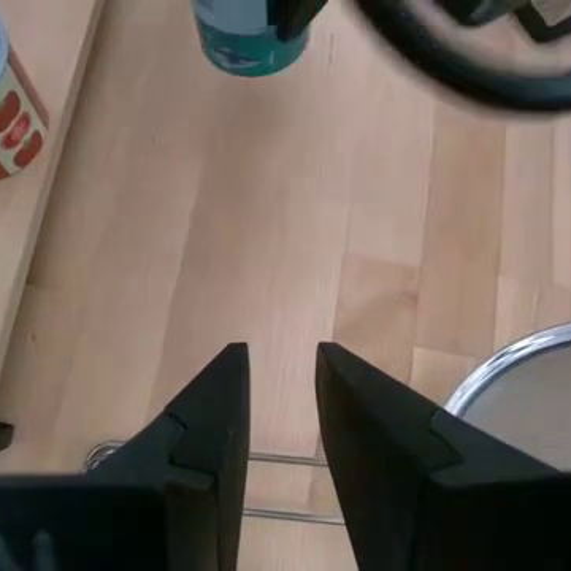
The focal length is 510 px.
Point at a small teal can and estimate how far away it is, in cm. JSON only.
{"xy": [245, 48], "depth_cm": 26.4}
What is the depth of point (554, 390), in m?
0.24
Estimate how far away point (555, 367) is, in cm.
24.3
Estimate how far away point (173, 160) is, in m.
0.32
